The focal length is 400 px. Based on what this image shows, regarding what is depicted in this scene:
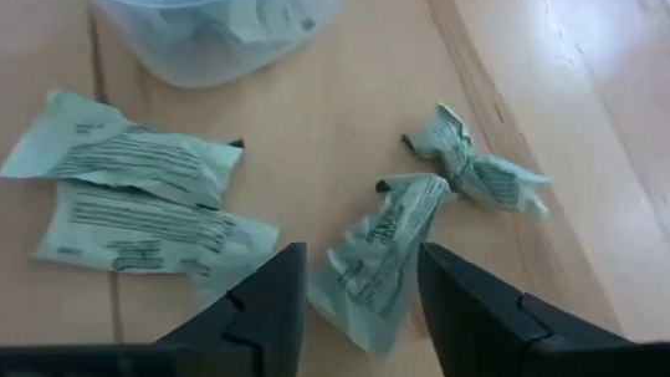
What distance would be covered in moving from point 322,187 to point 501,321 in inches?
2.75

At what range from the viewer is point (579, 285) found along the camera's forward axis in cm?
12.6

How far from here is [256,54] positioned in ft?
0.405

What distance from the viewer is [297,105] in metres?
0.133

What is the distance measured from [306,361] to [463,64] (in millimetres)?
115

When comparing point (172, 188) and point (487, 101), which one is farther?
point (487, 101)

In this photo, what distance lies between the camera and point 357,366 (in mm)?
108

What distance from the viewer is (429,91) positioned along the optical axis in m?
0.143

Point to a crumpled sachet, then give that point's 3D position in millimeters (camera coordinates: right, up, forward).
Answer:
(376, 273), at (11, -23, 109)

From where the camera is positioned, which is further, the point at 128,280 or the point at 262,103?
the point at 262,103

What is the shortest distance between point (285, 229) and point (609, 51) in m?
0.149

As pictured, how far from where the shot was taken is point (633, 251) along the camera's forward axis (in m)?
0.134

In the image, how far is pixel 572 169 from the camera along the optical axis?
0.463 feet

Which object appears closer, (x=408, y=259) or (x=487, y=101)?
(x=408, y=259)

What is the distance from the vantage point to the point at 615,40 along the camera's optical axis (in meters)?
0.166

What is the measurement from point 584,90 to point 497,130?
0.044 metres

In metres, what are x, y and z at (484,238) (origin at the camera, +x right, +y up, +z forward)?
(0.047, -0.016, 0.127)

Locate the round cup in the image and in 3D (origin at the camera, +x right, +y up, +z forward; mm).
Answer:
(218, 30), at (-32, 42, 109)

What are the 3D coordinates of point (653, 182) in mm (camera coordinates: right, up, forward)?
(114, 2, 145)
